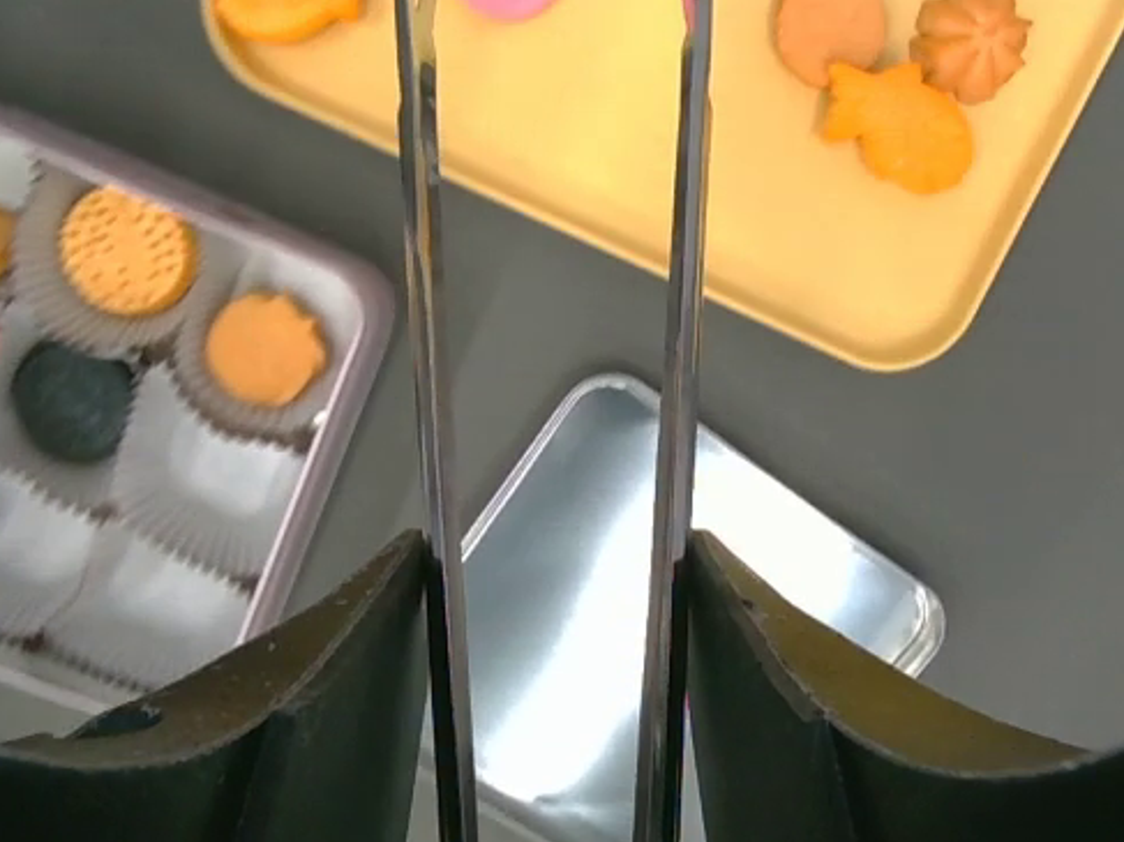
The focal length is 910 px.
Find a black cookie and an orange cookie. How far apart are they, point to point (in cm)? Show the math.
Black cookie: pixel (75, 397), depth ≈ 33.2 cm
Orange cookie: pixel (125, 247), depth ≈ 32.7 cm
Offset in the image plane ≈ 5.9 cm
Depth offset = 33.2 - 32.7 = 0.5 cm
Straight-line distance = √(offset in the image plane² + depth offset²) = √(5.9² + 0.5²) = 5.9 cm
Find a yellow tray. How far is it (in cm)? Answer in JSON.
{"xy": [868, 271], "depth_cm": 35.0}
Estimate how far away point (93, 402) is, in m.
0.334
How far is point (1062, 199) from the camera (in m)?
0.349
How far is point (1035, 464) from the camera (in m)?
0.371
